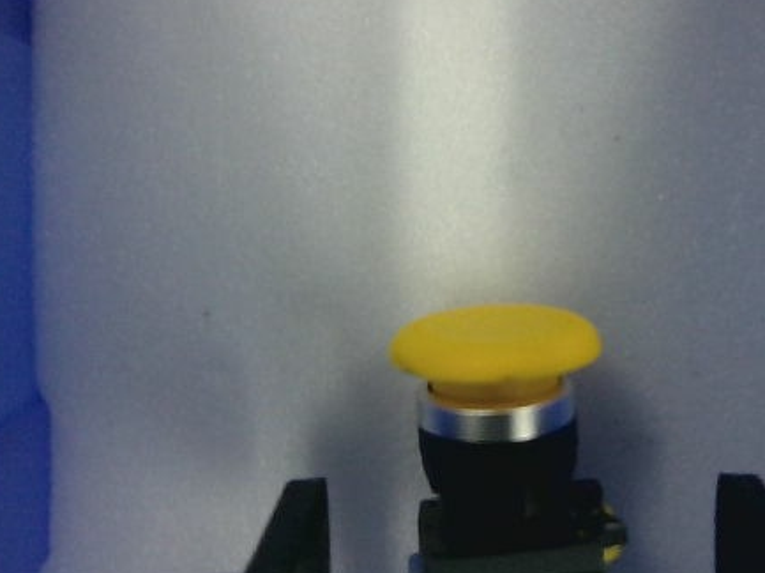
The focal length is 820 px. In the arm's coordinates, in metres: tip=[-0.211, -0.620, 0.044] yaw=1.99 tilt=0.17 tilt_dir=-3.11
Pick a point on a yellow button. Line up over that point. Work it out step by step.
Yellow button: pixel (497, 356)
Going straight down, the gripper lands at: (519, 511)
Offset right in the image ≈ -0.005 m
Offset up in the image ≈ 0.032 m
Image right, in the arm's axes = (cos(yaw), sin(yaw)) = (cos(1.99), sin(1.99)) = (-0.407, 0.913)
Image up, in the arm's axes = (-sin(yaw), cos(yaw)) = (-0.913, -0.407)
Move = offset right × image right + offset up × image up = -0.005 × (-0.407, 0.913) + 0.032 × (-0.913, -0.407) = (-0.027, -0.018) m
Target = tip + move = (-0.211, -0.620) + (-0.027, -0.018) = (-0.238, -0.638) m
Length of the move = √((-0.027)² + (-0.018)²) = 0.032 m
Already lined up (within 0.02 m)? 0.032 ≥ 0.02, so no
